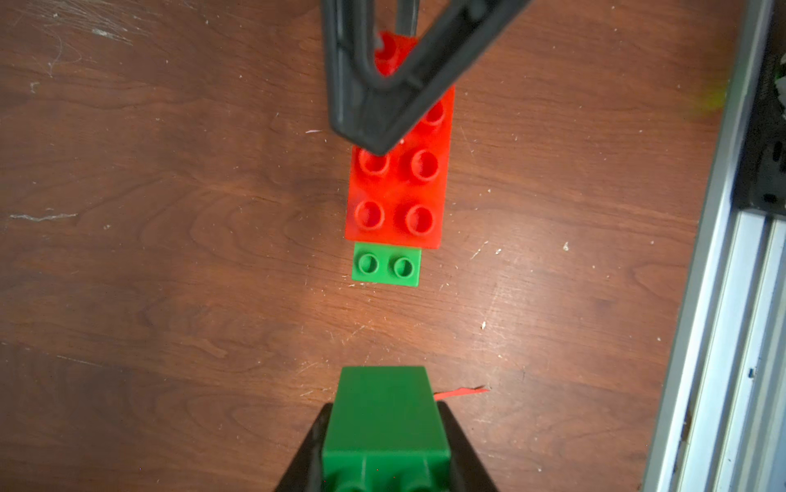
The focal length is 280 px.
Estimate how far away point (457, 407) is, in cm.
23.1
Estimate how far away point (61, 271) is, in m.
0.22
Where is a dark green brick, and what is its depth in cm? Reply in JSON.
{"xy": [385, 419], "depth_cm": 7.3}
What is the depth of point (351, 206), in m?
0.11
